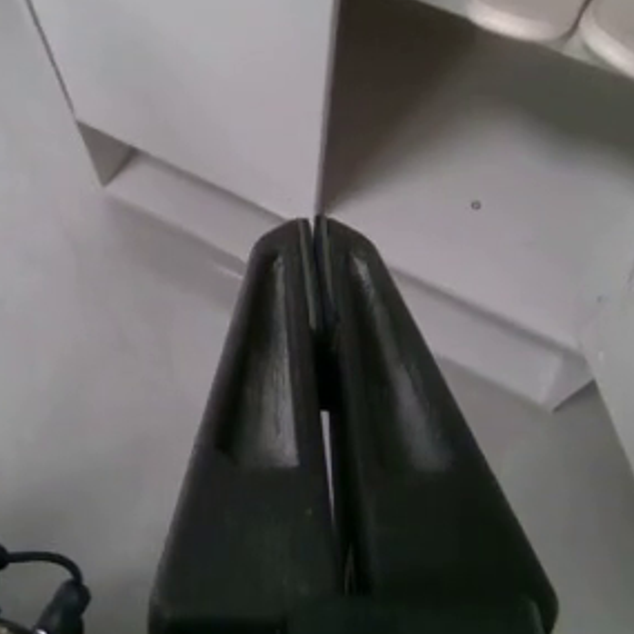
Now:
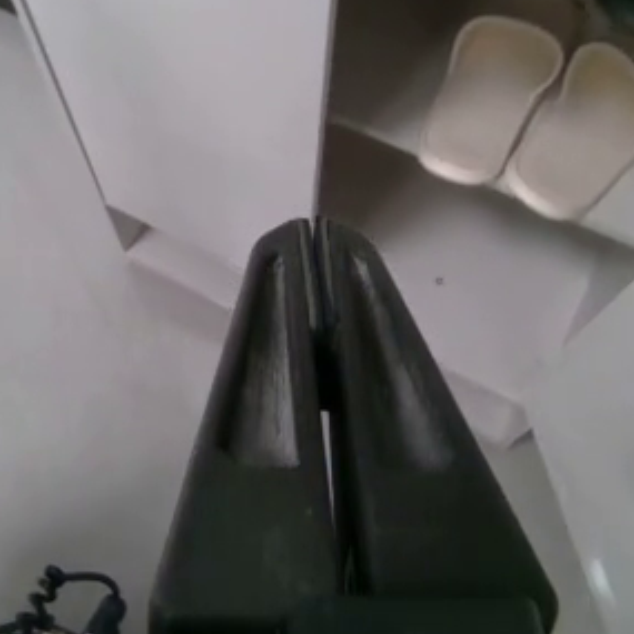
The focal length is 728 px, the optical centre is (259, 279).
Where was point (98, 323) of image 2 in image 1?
[71, 267]
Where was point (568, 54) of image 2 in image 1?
out of view
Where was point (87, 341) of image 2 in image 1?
[58, 288]
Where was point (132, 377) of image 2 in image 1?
[109, 328]
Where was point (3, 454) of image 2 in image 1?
out of view
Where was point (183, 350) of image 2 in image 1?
[169, 297]
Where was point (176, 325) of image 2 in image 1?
[162, 269]
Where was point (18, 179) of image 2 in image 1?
out of view
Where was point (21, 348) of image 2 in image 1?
out of view
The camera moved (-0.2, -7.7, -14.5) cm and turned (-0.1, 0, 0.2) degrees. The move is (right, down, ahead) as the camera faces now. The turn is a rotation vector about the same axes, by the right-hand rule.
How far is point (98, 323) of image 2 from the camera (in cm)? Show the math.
In image 1: (71, 267)
Lens distortion: small
Without the rotation = (71, 267) rotated by (0.1, 0, -0.2) degrees = (71, 266)
Parallax in y = 266 − 323 = -57 px
Pixels from centre = 266 − 279 = -13 px
Depth = (focal length × move down − pixels from centre × move ahead) ÷ parallax = (728 × (-7.7) − (-13) × (-14.5)) ÷ (-57) = (-5605.6 − 188.5) ÷ (-57) = -5794.1 ÷ (-57) = 101.7 cm
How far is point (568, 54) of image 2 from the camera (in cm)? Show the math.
In image 1: out of view, so can't triangulate
Depth by eye ≈ 67.1 cm
